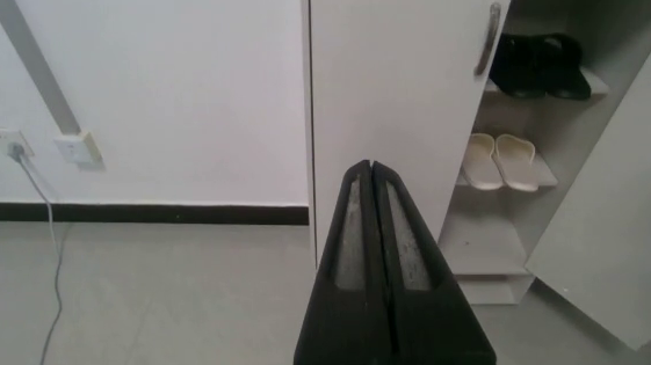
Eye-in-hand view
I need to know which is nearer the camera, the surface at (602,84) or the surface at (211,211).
the surface at (602,84)
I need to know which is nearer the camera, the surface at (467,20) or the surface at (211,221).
the surface at (467,20)
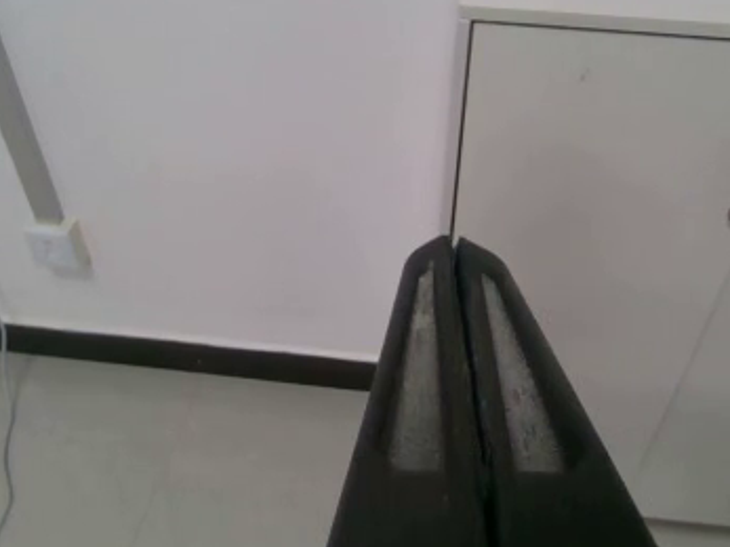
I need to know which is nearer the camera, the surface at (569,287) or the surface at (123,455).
the surface at (569,287)
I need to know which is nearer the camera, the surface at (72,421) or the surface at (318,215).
the surface at (318,215)
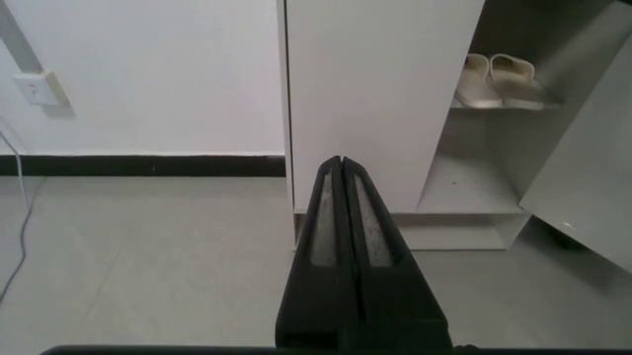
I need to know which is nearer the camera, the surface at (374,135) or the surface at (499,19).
the surface at (374,135)
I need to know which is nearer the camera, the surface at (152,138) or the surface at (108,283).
the surface at (108,283)
